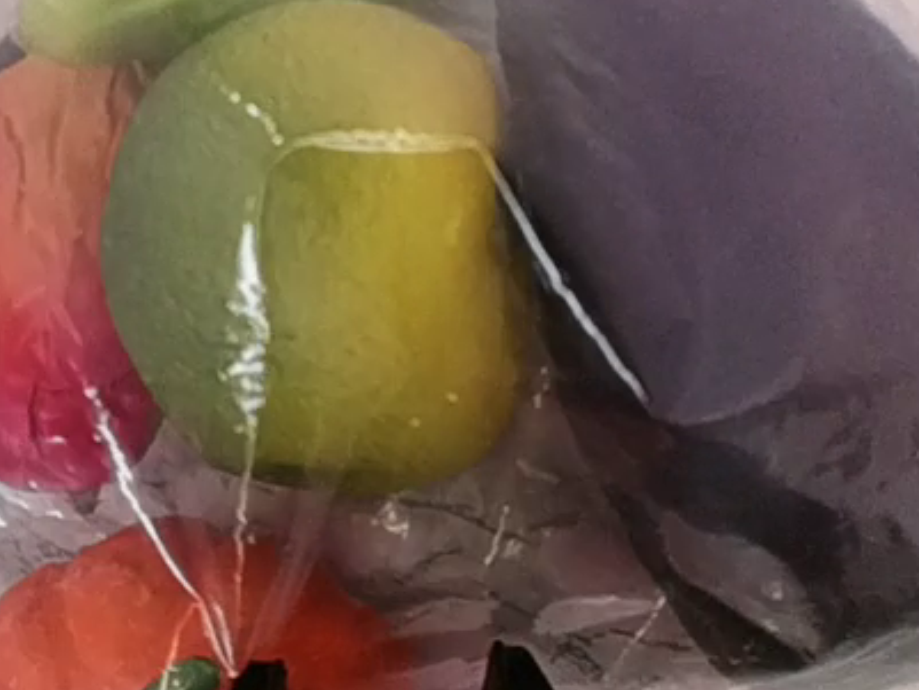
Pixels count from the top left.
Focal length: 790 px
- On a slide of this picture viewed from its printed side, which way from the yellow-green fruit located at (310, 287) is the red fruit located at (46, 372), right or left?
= left
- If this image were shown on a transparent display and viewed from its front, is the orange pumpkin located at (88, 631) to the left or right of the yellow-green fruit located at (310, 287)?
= left
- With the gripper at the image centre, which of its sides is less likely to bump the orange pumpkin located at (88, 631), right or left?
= right
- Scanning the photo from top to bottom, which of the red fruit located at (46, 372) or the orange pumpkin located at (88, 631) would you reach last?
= the orange pumpkin
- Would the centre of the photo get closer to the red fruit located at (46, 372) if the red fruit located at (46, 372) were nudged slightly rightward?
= yes
